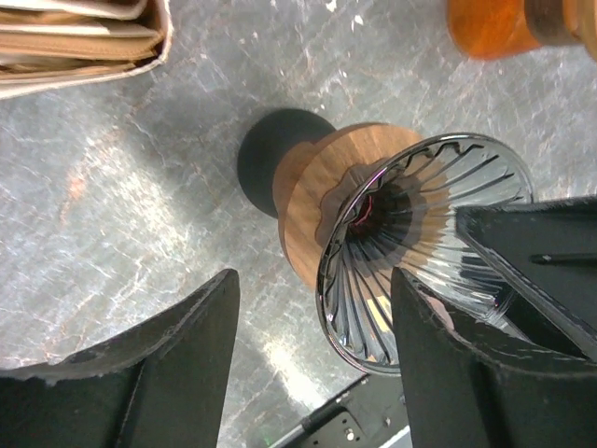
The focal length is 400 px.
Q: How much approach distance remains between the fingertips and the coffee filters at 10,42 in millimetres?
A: 72 millimeters
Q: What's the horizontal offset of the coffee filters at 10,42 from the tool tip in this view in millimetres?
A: left 116 millimeters
